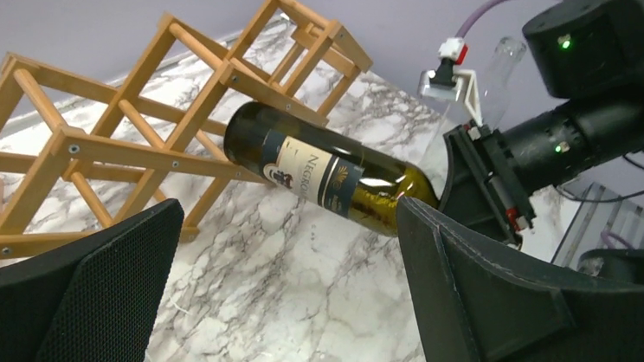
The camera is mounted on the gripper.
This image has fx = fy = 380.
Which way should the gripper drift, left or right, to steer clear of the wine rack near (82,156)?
right
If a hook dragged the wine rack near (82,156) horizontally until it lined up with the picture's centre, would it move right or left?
right
